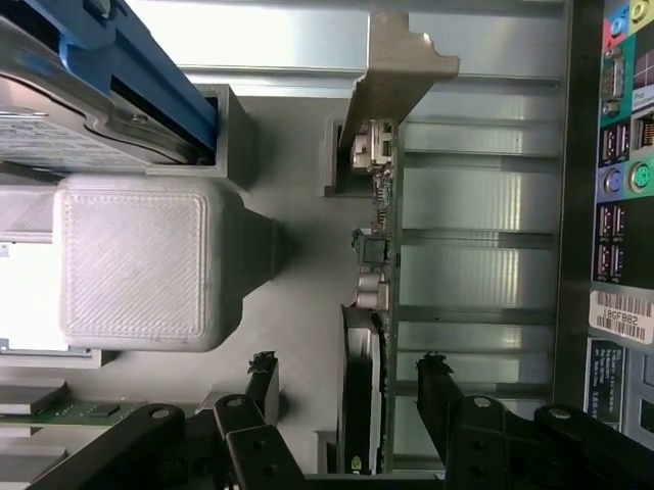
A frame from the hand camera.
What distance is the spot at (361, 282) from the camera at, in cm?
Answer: Approximately 13.5 centimetres
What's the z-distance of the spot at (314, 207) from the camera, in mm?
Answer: Approximately 202 millimetres
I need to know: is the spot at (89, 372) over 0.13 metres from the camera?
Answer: Yes
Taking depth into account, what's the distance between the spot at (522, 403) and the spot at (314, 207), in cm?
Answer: Approximately 14.9 centimetres
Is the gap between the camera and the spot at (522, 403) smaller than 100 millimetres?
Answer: No
